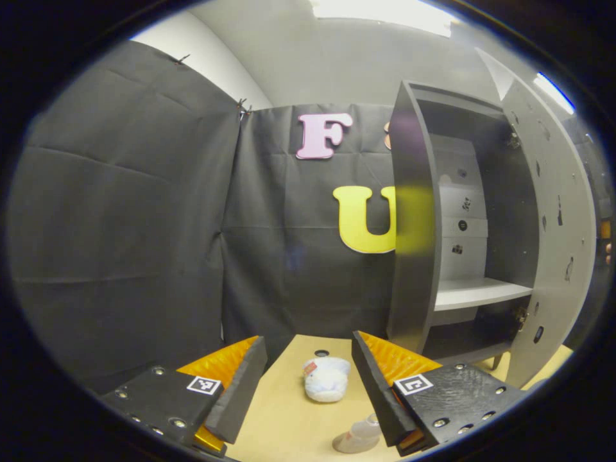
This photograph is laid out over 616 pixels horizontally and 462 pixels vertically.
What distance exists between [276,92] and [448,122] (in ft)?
9.947

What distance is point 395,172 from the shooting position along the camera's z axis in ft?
2.406

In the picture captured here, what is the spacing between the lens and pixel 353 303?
905 millimetres

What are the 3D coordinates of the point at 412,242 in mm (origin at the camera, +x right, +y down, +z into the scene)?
(303, 38, 537)

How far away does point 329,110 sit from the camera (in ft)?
3.734

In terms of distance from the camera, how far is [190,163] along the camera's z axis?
842 millimetres

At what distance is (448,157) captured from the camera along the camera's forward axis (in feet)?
2.257

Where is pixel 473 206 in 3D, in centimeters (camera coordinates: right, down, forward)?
(69.2, -12.0, 64.6)

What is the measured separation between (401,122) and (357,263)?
70.1 centimetres

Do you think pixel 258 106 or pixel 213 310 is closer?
pixel 213 310

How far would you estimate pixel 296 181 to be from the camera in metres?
1.045

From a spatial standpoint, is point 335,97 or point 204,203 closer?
point 204,203

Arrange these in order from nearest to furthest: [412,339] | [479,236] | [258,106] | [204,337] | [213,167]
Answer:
[412,339] → [479,236] → [204,337] → [213,167] → [258,106]

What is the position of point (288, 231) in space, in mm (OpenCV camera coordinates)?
(-96, 2, 1000)

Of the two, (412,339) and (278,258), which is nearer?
(412,339)

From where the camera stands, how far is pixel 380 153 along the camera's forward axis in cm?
101.0

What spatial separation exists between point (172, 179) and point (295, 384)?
1.043 meters

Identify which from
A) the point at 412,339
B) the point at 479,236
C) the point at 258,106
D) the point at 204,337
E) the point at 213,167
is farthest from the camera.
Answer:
the point at 258,106

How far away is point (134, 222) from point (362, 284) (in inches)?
40.12

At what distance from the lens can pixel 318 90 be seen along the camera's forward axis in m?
2.411

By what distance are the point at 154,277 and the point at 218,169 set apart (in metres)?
0.724

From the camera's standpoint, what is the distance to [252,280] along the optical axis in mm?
994

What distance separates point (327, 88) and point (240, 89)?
127.4 centimetres
